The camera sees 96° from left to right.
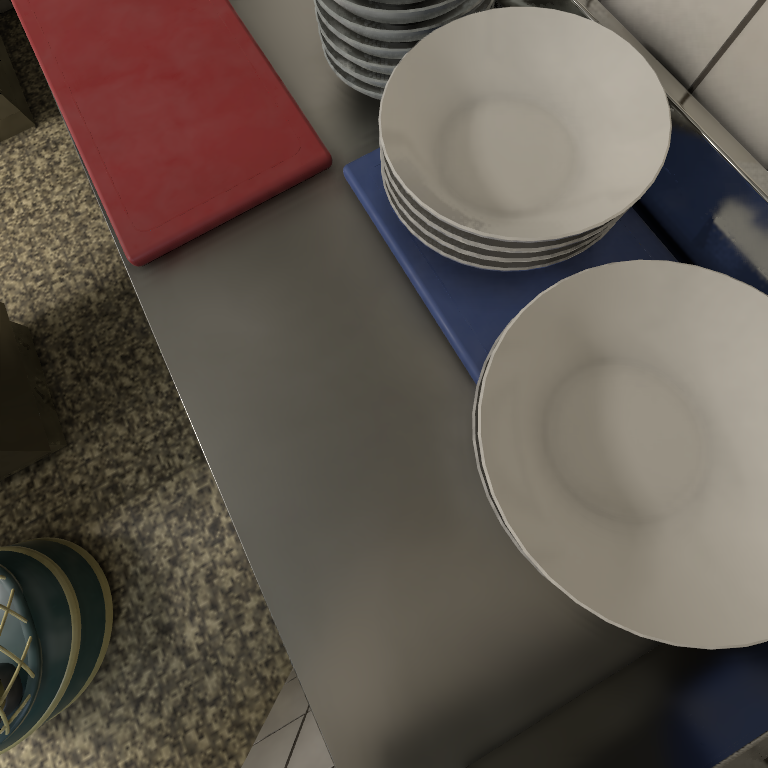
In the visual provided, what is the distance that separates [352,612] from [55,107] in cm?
256.3

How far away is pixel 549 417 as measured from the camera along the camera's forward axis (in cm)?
30.9

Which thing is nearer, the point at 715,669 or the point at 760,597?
the point at 760,597

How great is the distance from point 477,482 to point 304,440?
18.7cm

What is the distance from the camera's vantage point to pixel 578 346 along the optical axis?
1.009ft

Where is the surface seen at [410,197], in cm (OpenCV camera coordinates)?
(2.4, -16.9, 31.0)

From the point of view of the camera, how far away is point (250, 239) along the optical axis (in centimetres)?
42.4

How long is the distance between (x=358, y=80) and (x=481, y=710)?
2.314 ft

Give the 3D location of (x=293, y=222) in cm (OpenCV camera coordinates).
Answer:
(-11.3, -20.1, 42.6)

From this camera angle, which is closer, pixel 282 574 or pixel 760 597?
pixel 760 597

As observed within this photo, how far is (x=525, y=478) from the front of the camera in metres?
0.276

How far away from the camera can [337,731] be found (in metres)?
0.312

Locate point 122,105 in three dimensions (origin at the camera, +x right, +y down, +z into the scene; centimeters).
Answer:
(-34.8, -37.0, 45.4)

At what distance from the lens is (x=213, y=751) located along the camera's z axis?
1.064 m

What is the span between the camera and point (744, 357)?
0.931ft

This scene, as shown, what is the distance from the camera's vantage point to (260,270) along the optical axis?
414 mm

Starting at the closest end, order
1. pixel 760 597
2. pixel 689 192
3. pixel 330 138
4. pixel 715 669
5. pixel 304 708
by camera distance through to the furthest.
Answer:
pixel 760 597, pixel 715 669, pixel 689 192, pixel 330 138, pixel 304 708

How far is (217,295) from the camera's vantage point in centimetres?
41.0

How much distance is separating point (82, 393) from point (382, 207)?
1.522 metres

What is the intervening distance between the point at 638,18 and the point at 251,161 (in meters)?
0.426

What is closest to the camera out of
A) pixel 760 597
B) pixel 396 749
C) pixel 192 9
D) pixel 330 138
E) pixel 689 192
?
pixel 760 597

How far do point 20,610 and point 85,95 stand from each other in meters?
1.300

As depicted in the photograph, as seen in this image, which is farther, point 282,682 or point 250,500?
point 282,682
